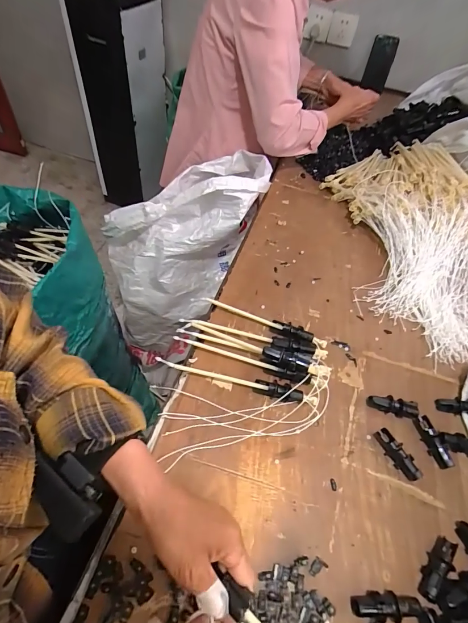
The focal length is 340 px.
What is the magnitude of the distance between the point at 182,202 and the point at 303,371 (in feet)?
1.350

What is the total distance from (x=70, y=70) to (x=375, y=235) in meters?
1.179

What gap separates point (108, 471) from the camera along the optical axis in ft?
0.917

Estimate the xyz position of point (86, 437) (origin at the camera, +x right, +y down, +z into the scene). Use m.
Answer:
(-0.121, 0.103, 0.274)

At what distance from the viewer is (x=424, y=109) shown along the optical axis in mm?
955

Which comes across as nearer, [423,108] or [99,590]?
[99,590]

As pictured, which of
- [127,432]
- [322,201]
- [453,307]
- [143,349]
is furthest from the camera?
[143,349]

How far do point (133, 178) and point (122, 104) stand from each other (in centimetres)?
30.6

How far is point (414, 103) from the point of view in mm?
1051

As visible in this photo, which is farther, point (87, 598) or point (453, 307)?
point (453, 307)

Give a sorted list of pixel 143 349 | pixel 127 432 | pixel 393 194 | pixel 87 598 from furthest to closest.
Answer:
pixel 143 349
pixel 393 194
pixel 87 598
pixel 127 432

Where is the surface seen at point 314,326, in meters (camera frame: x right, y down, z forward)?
(0.133, 0.025, 0.553)

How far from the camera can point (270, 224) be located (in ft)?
2.246

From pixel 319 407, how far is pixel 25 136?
79.41 inches

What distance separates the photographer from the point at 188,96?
0.870m

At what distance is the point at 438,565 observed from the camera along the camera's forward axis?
1.176 feet

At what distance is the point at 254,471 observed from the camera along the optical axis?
0.410 m

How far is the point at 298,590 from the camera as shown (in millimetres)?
345

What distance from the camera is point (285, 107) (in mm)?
687

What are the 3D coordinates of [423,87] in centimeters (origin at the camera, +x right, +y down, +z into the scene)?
(58.8, -69.3, 103.7)

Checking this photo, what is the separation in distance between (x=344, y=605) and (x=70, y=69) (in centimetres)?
154.2

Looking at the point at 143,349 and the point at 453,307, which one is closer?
the point at 453,307

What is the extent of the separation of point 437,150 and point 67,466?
0.955 meters
